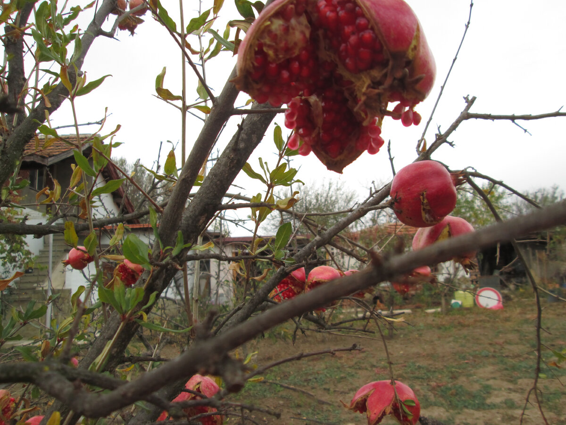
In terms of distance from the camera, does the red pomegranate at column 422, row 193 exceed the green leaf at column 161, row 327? yep
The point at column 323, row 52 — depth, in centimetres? 41.5 centimetres
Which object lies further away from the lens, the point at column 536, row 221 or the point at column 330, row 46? the point at column 330, row 46
